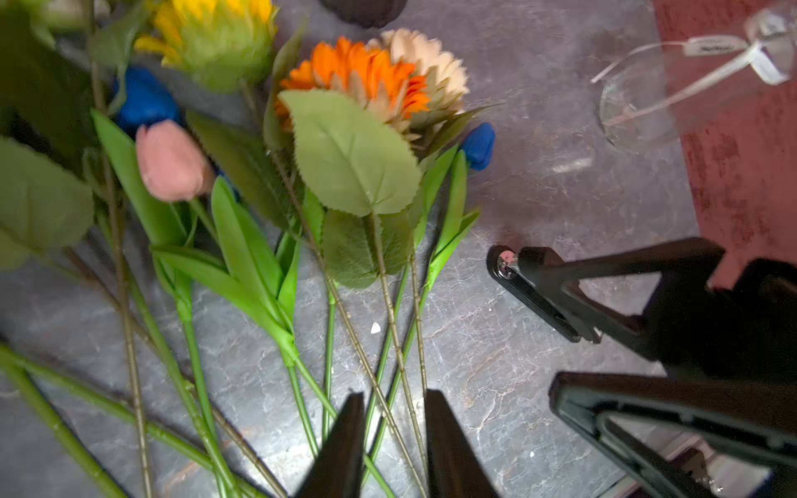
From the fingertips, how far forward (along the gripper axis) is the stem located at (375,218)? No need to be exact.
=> About 0.12 m along the axis.
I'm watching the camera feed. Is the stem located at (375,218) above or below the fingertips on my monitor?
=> The stem located at (375,218) appears above the fingertips in the 2D image.
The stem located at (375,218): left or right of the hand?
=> Pretty sure it's left.
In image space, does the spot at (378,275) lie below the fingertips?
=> No.
